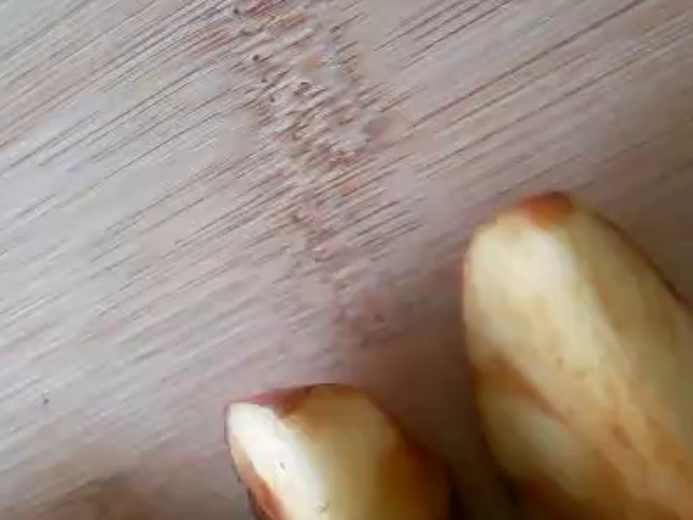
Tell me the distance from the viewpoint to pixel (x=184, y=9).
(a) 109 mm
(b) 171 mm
a

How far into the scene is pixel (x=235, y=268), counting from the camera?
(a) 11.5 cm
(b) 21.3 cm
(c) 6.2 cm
a

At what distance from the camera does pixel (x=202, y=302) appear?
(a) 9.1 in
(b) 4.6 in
b

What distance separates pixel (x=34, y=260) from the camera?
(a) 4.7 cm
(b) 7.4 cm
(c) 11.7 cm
c

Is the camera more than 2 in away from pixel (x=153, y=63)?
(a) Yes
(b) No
a

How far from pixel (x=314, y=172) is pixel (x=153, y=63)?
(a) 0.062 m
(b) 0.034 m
b

